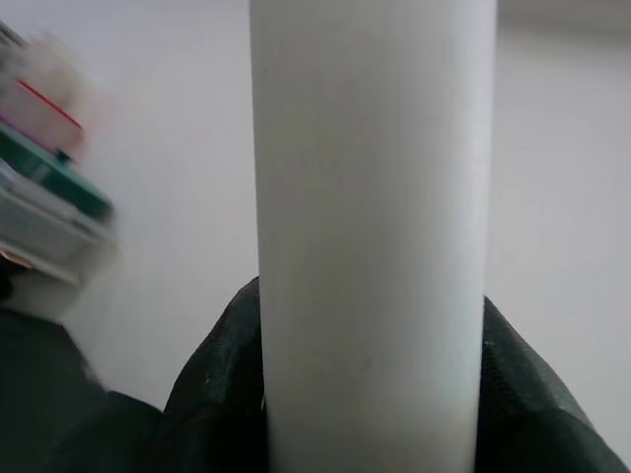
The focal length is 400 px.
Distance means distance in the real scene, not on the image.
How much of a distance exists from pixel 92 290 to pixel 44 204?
21.2cm

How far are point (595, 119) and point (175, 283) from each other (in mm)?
955

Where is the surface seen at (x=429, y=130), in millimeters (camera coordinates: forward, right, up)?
(58, 16, 16)

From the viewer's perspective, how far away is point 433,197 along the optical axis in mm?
56

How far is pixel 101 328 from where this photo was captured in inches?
33.84

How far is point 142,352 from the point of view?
0.819 meters

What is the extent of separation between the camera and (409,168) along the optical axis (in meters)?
0.057

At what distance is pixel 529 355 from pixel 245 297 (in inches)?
1.98

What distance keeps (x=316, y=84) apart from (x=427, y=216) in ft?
0.088

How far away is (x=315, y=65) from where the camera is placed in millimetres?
62

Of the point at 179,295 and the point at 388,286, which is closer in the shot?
the point at 388,286

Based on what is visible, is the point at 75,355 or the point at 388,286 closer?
the point at 388,286

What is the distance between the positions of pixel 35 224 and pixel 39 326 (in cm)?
22.1

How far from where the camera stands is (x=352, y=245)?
5.6 cm

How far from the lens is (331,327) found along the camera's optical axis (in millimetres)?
56

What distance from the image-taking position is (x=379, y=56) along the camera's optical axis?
2.33 inches

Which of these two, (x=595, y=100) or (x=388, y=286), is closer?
(x=388, y=286)

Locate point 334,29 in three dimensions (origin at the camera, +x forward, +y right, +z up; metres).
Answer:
(0.060, 0.002, 0.032)

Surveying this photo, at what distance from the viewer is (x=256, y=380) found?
0.063 m

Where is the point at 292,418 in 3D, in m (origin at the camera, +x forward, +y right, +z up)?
(0.060, -0.004, -0.027)
